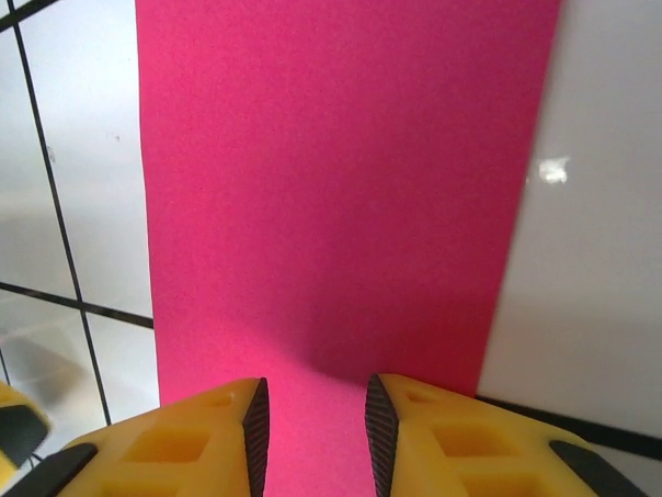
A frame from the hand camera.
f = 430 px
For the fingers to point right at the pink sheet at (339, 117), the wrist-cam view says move up.
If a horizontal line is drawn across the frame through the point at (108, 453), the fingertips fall above it.
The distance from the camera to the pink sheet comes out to 3.3 inches.
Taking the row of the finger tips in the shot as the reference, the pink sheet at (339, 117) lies above it.
